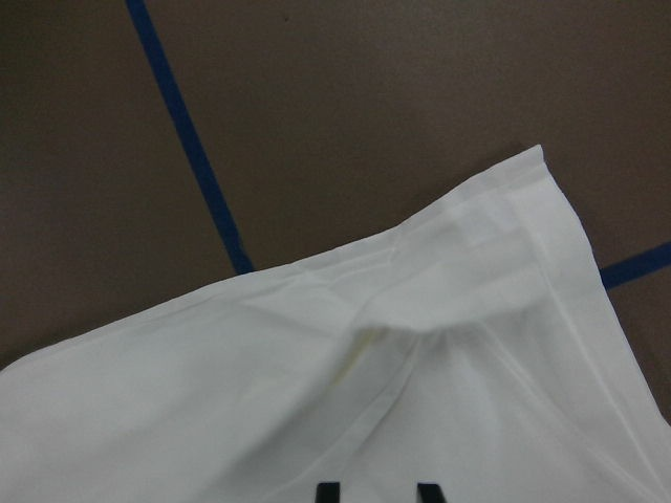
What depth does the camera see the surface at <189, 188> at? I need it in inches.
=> 10.1
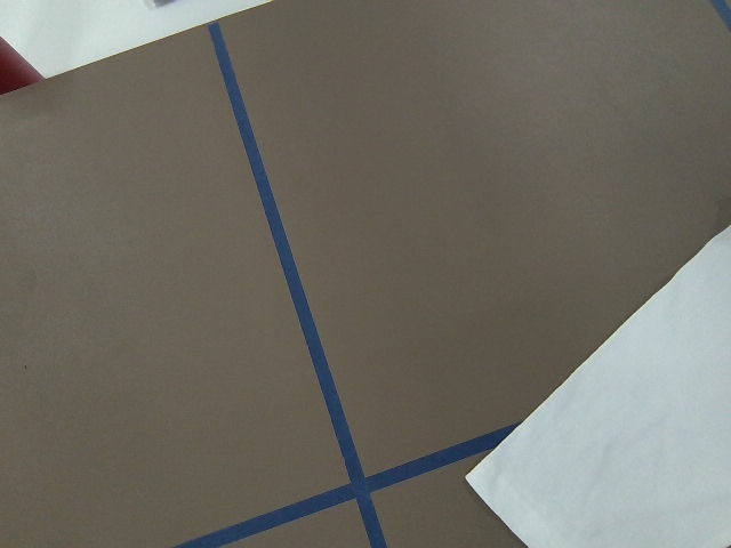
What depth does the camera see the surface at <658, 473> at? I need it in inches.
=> 13.6
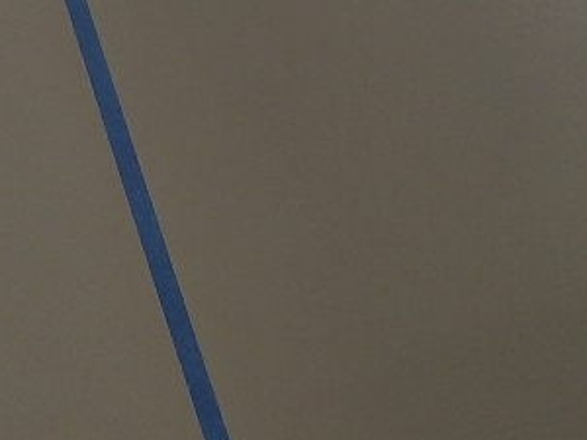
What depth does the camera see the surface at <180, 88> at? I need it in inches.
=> 16.8
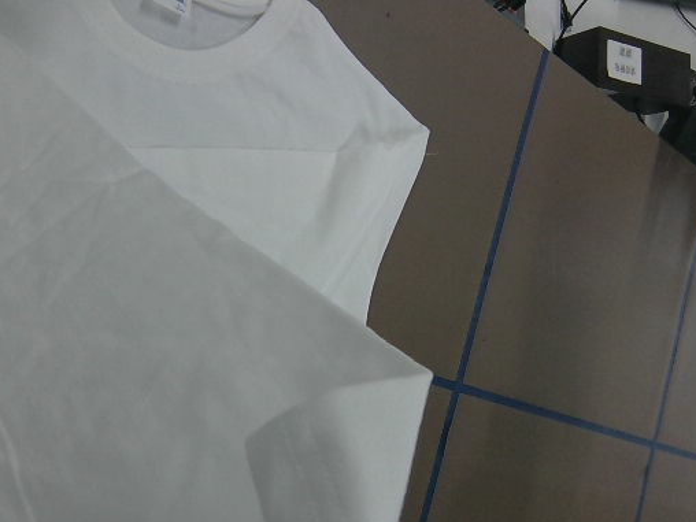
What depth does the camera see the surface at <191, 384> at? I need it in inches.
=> 11.3
